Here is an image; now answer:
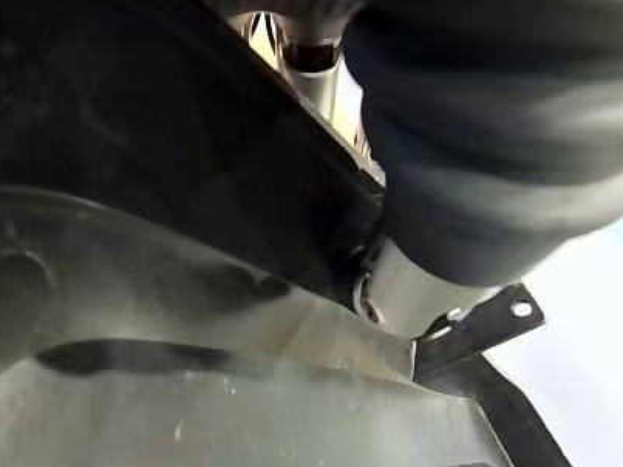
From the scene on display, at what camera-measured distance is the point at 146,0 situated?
10.1cm

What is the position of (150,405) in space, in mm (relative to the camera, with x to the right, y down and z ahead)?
(-38, 41, 110)

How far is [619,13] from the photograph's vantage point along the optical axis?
5.4 cm

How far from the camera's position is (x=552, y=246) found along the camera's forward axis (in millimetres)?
96

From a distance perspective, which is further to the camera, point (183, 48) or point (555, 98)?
point (183, 48)

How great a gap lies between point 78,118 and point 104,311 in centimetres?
4.4

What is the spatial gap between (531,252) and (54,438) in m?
0.101

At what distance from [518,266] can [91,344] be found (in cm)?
9.4

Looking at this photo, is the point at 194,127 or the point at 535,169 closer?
the point at 535,169

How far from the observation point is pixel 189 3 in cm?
10.5

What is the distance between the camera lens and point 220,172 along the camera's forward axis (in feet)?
0.417

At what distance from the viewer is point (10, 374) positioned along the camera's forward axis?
0.300 feet

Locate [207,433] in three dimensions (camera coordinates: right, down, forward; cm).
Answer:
(-2.6, 5.1, 11.7)

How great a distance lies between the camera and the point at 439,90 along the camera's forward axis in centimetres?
7.2

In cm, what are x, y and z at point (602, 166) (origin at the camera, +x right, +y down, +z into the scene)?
(4.1, -0.9, 7.5)

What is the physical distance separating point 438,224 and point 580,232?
0.023 m

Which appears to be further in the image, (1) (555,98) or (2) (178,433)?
(2) (178,433)

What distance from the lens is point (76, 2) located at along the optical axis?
3.77 inches

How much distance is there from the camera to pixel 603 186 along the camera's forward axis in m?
0.082
